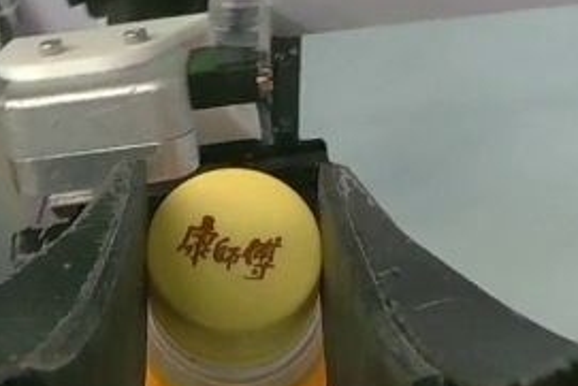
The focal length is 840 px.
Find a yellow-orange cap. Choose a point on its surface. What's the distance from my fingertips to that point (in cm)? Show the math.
Where the fingertips would meet: pixel (241, 176), depth ≈ 14.9 cm
Yellow-orange cap: pixel (235, 259), depth ≈ 12.8 cm
Ahead = object depth - fingertip depth = 12.8 - 14.9 = -2.1 cm
Right of the fingertips ≈ -0.1 cm
Down from the fingertips ≈ 1.0 cm
Total distance = sqrt(ahead^2 + right^2 + down^2) = sqrt((-2.1)^2 + (-0.1)^2 + 1.0^2) = 2.3 cm
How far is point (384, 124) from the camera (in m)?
0.754
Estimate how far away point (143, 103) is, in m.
0.178
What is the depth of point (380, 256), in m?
0.097
